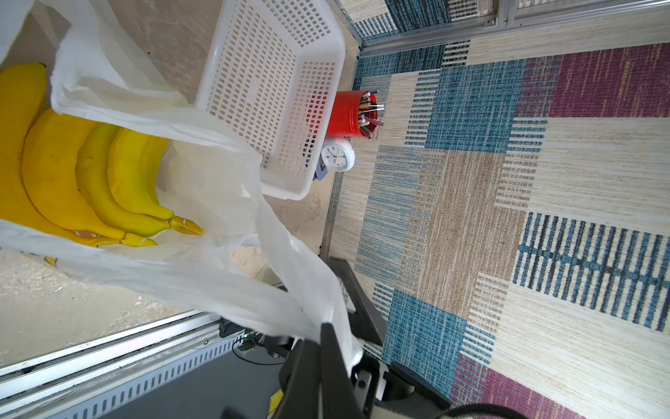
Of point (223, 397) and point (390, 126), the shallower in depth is point (223, 397).
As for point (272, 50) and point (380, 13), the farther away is point (380, 13).
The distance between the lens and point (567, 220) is 0.496 meters.
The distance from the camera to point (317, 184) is 0.707 meters.
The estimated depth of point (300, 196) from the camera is 0.492 meters.
